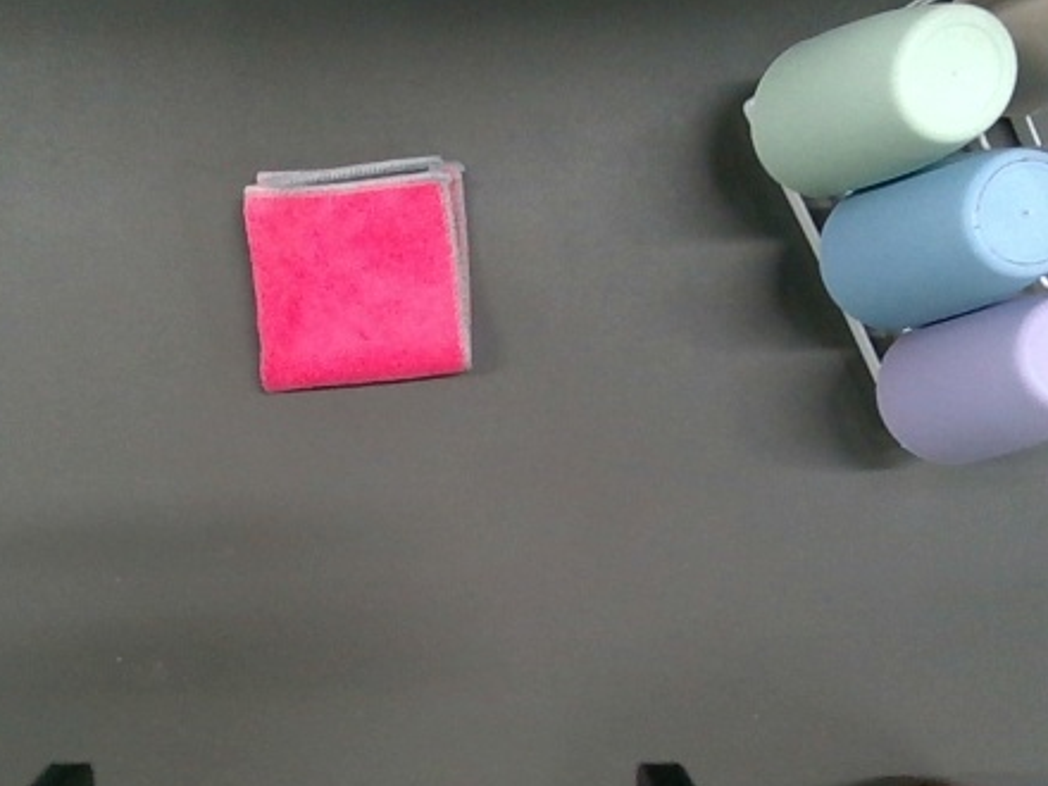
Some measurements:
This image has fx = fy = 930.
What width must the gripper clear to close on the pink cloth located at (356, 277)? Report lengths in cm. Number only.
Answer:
12.0
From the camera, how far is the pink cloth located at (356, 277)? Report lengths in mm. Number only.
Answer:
514
